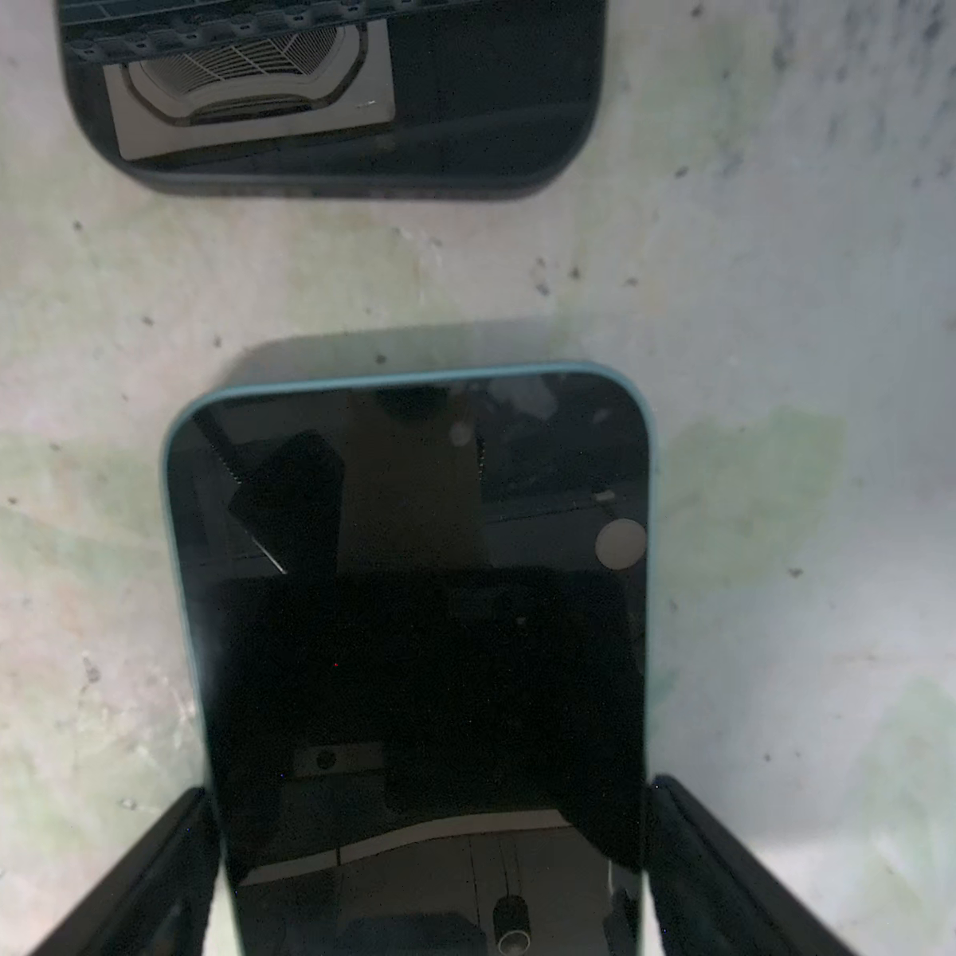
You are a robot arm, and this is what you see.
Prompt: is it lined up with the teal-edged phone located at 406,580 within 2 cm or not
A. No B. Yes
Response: A. No

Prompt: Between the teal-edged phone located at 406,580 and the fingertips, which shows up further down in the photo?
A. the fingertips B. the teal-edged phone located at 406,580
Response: A. the fingertips

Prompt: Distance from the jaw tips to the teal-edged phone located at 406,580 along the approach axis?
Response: 7 mm

